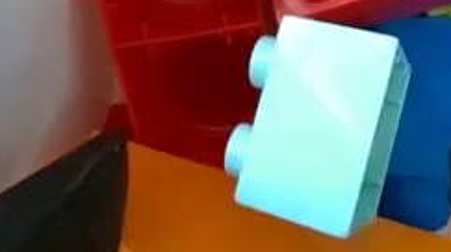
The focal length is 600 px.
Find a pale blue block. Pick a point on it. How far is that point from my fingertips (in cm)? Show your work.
Where the fingertips would meet: pixel (285, 151), depth ≈ 11.0 cm
Pale blue block: pixel (322, 128), depth ≈ 9.3 cm
Forward = object depth - fingertip depth = 9.3 - 11.0 = -1.7 cm
Right of the fingertips ≈ 0.4 cm
Down from the fingertips ≈ -0.6 cm
Straight-line distance = sqrt(forward^2 + right^2 + down^2) = sqrt((-1.7)^2 + 0.4^2 + (-0.6)^2) = 1.8 cm
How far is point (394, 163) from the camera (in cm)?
13.1
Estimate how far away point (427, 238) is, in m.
0.13
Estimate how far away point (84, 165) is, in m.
0.09
